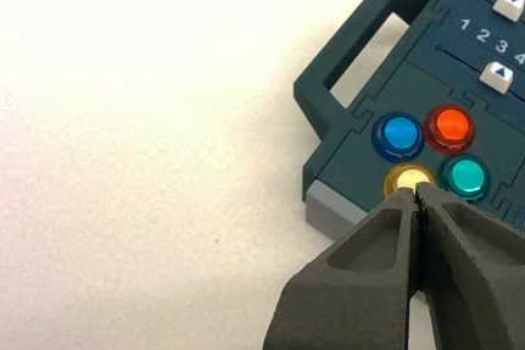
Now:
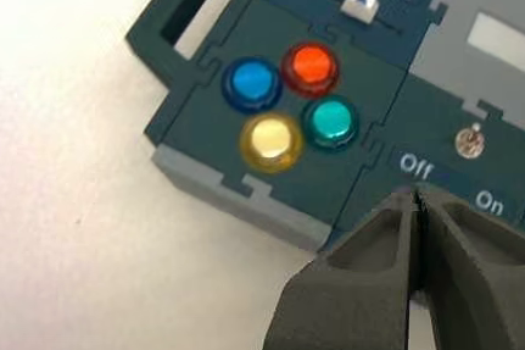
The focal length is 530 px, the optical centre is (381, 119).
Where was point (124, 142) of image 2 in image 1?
[264, 174]
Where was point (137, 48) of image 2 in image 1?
[300, 93]
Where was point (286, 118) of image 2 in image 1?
[427, 170]
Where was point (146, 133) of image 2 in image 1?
[304, 169]
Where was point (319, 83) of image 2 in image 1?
[457, 142]
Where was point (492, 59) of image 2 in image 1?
out of view
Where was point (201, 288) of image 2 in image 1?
hidden
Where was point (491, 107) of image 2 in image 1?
out of view
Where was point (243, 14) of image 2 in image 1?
[393, 74]
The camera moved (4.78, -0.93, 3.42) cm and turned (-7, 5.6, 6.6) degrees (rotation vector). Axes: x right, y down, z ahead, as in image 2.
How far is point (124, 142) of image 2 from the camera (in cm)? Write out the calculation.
In image 1: (264, 174)
Lens distortion: small
Without the rotation = (264, 174) rotated by (7, -5.6, -6.6) degrees = (213, 126)
Disparity in x = 213 - 124 = 89 px
Pixels from centre = 213 - 381 = -168 px
Depth = (focal length × move right - pixels from centre × move ahead) / disparity = (530 × 4.78 - (-168) × 3.42) / 89 = (2533.4 - (-574.56)) / 89 = 3107.96 / 89 = 34.9 cm
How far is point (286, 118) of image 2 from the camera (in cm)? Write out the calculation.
In image 1: (427, 170)
Lens distortion: small
Without the rotation = (427, 170) rotated by (7, -5.6, -6.6) degrees = (377, 103)
Disparity in x = 377 - 286 = 91 px
Pixels from centre = 377 - 381 = -4 px
Depth = (focal length × move right - pixels from centre × move ahead) / disparity = (530 × 4.78 - (-4) × 3.42) / 91 = (2533.4 - (-13.68)) / 91 = 2547.08 / 91 = 28.0 cm
